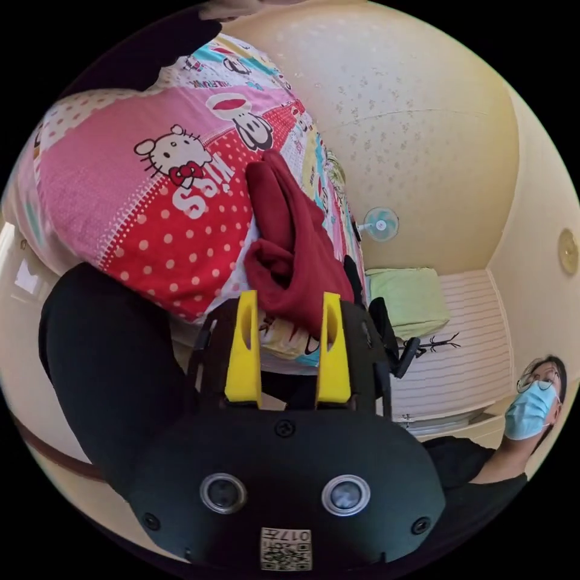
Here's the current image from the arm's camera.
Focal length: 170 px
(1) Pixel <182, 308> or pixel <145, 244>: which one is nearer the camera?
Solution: pixel <145, 244>
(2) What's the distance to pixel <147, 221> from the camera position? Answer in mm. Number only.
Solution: 97
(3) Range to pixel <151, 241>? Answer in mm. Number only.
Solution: 104
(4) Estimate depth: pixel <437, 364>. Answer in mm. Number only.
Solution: 1974
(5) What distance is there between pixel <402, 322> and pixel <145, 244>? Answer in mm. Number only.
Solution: 2646
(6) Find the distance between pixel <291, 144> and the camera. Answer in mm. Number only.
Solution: 428
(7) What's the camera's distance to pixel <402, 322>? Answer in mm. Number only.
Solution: 2108
